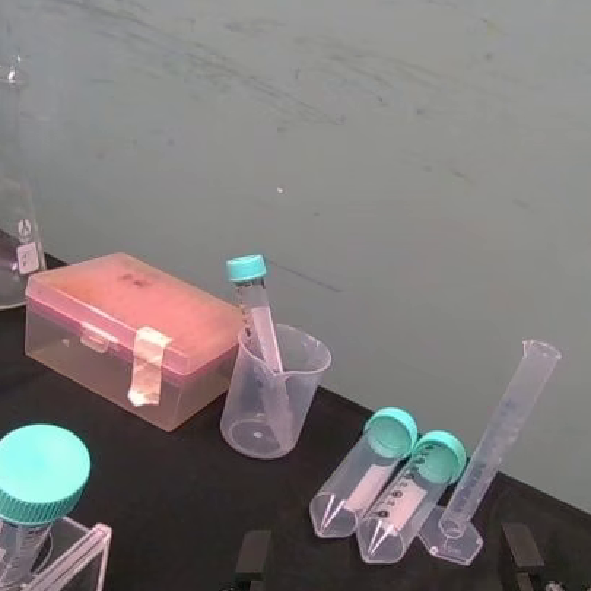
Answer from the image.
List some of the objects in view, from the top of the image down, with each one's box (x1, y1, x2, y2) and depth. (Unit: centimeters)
1. pink plastic box: [25, 254, 242, 430], 32.4 cm
2. centrifuge tube: [226, 254, 283, 374], 32.4 cm
3. clear plastic beaker: [220, 324, 331, 460], 34.8 cm
4. centrifuge tube: [419, 340, 562, 565], 34.1 cm
5. centrifuge tube: [309, 407, 419, 538], 38.7 cm
6. centrifuge tube: [356, 430, 467, 563], 30.8 cm

